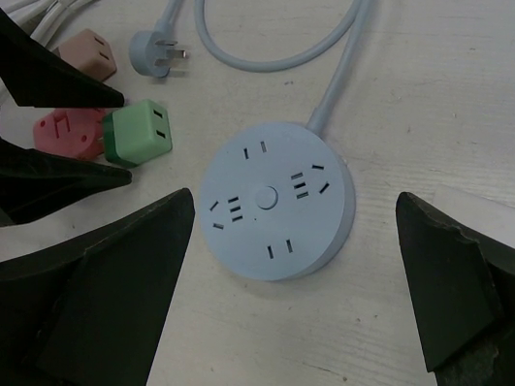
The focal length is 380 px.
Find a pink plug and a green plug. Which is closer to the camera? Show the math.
Pink plug: pixel (69, 133), depth ≈ 32.1 cm
Green plug: pixel (136, 131), depth ≈ 28.6 cm
Compare the depths: 28.6 < 32.1
Closer to the camera: green plug
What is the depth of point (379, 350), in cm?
22.5
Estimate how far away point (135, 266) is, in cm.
10.1
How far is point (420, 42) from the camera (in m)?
0.263
